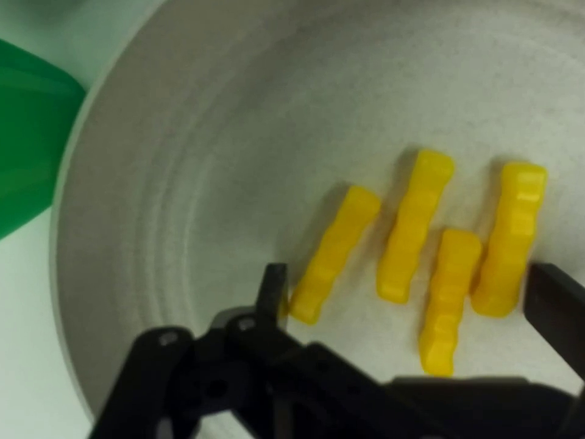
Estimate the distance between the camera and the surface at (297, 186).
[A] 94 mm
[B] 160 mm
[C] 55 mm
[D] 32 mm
[B] 160 mm
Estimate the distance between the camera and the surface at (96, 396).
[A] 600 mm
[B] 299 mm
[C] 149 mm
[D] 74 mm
[C] 149 mm
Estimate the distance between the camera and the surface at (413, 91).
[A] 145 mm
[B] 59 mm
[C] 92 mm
[A] 145 mm
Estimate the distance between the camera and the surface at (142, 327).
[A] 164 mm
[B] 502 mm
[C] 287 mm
[A] 164 mm
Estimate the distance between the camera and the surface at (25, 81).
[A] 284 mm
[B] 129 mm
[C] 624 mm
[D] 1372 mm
[B] 129 mm
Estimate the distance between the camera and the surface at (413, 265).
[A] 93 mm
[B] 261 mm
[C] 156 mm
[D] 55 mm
[C] 156 mm
